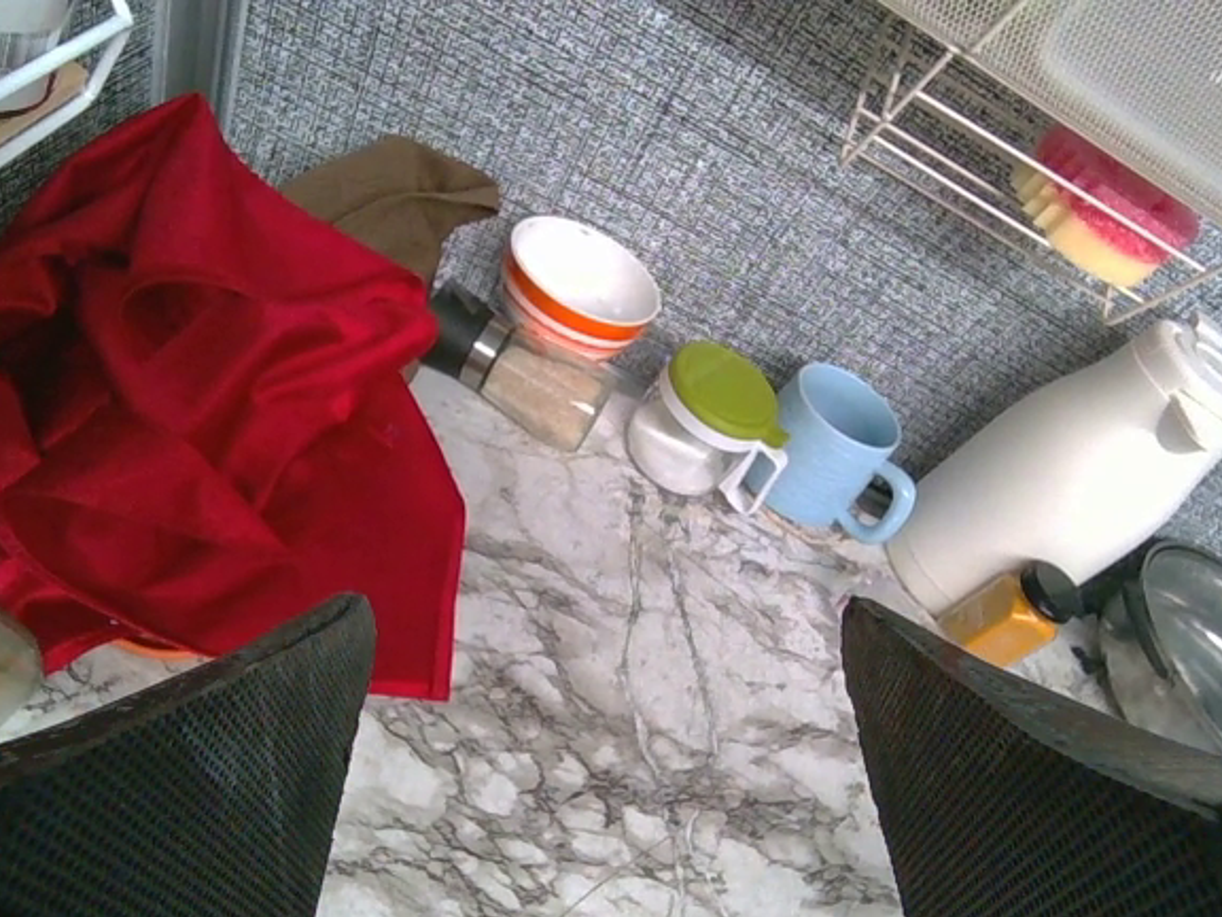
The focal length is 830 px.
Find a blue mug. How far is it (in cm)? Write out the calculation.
Location: (830, 451)
Opposite edges: (837, 527), (856, 373)
Span in pixels = √((856 - 837)² + (527 - 373)²) = 155 px
Actual span ≈ 11.9 cm
Depth = focal length × actual span / span in pixels = 830 × 11.9 / 155 = 63.7 cm
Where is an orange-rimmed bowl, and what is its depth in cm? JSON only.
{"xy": [575, 283], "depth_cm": 60.6}
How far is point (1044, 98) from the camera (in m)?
0.377
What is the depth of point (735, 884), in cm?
44.5
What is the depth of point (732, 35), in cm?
52.7
